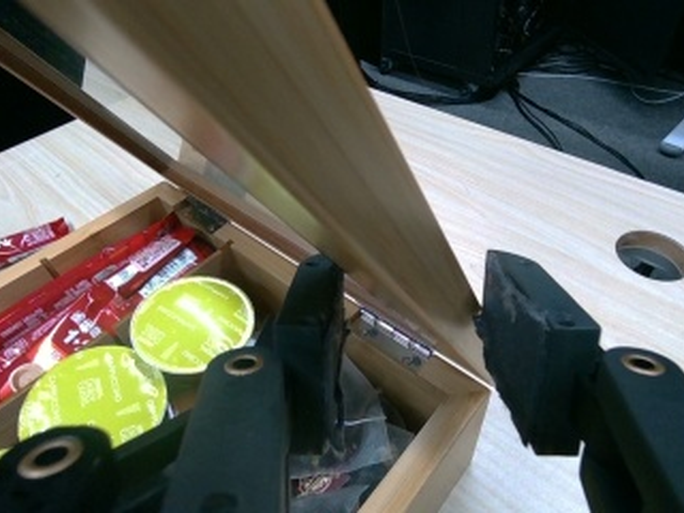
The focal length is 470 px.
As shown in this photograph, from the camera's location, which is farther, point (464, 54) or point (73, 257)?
point (464, 54)

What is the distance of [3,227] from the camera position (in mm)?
400

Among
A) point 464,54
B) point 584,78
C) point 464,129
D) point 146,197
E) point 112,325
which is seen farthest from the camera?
point 584,78

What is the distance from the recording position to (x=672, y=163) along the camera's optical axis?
137.9 cm

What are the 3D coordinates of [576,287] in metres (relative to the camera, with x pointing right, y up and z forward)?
(0.157, -0.021, 0.300)

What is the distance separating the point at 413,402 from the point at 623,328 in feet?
0.529

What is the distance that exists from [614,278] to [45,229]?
42.4cm

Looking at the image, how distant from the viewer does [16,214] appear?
411mm

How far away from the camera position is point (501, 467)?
0.226 metres

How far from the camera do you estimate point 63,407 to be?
7.55 inches

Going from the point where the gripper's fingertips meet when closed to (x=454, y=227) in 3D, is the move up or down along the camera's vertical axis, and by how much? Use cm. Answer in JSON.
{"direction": "up", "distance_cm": 2.8}

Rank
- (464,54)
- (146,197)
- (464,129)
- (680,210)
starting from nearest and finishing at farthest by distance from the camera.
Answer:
1. (146,197)
2. (680,210)
3. (464,129)
4. (464,54)

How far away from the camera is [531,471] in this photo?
0.223 metres

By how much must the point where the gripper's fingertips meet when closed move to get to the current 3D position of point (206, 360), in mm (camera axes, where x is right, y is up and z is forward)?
(-74, -38, 91)

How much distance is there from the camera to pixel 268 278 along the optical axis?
237 mm

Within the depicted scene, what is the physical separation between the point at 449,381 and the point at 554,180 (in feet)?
0.878

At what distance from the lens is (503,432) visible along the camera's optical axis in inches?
9.35

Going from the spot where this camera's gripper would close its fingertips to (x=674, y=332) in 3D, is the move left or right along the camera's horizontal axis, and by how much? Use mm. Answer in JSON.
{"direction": "right", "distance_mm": 186}

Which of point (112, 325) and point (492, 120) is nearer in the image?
point (112, 325)

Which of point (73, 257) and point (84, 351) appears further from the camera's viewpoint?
point (73, 257)

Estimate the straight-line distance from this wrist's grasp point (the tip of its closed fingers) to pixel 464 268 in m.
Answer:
0.219

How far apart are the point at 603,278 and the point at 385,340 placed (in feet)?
0.627

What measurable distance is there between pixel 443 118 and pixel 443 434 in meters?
0.367

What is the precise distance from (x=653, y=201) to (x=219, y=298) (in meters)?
0.336

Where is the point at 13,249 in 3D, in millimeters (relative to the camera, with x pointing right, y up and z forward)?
(-243, 5, 361)

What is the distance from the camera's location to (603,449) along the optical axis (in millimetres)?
65

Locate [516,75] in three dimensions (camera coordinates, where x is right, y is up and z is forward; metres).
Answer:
(0.689, 0.713, 1.785)
